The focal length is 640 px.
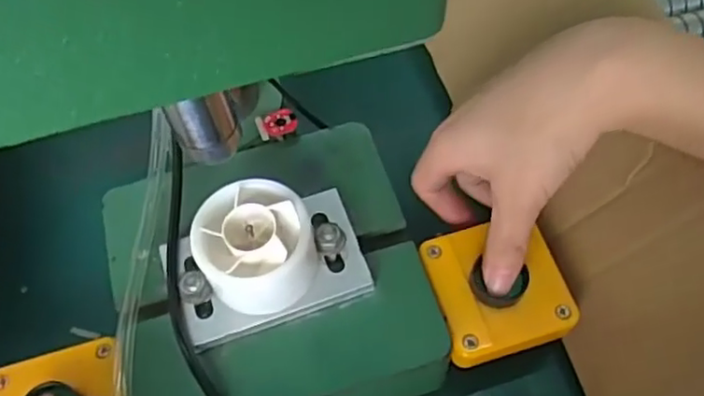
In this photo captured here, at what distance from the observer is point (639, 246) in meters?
0.328

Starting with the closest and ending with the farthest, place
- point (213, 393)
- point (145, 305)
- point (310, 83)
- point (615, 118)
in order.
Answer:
point (615, 118), point (213, 393), point (145, 305), point (310, 83)

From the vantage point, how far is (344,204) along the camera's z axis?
1.156 feet

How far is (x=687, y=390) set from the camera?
0.299m

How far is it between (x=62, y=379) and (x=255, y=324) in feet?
0.324

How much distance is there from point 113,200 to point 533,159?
0.232 meters

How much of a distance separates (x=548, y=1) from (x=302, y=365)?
248 millimetres

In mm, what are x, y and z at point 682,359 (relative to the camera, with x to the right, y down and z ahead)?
(156, 76, 303)

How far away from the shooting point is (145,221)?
0.344 m

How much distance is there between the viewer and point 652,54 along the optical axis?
0.259m

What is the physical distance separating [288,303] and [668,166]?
20.1 centimetres

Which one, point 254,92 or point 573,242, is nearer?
point 573,242

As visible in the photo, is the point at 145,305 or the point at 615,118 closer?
the point at 615,118

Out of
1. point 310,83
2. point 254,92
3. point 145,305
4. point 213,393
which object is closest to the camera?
point 213,393

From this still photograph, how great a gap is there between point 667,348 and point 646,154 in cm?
9.8

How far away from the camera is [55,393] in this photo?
0.311 metres

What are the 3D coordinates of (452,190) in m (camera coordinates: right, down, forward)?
(0.057, -0.004, 0.365)

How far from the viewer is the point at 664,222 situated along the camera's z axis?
0.318 metres

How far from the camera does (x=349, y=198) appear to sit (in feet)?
1.167

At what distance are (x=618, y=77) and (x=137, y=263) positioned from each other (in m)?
0.248

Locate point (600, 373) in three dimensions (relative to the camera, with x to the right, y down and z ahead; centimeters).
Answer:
(13.0, 9.1, 33.6)

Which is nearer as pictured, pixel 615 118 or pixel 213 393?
pixel 615 118

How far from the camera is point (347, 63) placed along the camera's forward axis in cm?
48.1
